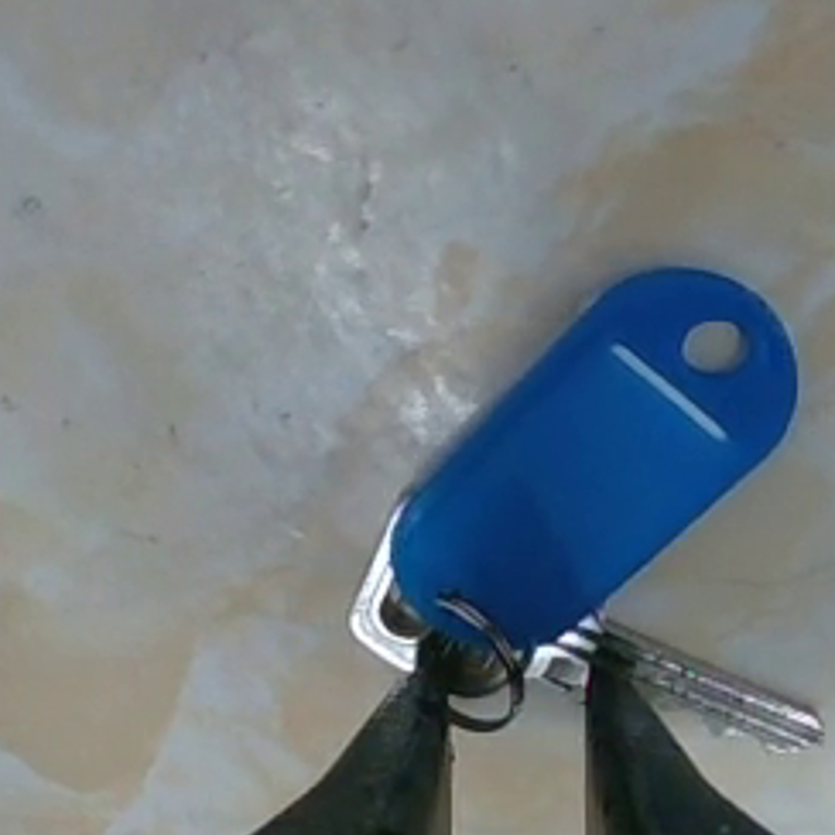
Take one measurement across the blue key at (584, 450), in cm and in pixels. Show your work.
Physical size ~ 2.1 cm
Edge pixels: (517, 383), (672, 538)
Apparent size = sqrt((672 - 517)**2 + (538 - 383)**2) = 219 px
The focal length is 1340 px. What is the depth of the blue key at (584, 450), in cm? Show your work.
Distance = focal length * physical size / apparent size = 1340 * 2.1 / 219 = 12.8 cm
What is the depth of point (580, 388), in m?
0.12
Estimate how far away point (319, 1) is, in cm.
11.2
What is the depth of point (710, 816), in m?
0.10
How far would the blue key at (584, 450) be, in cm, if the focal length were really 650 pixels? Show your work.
Distance = focal length * physical size / apparent size = 650 * 2.1 / 219 = 6.2 cm
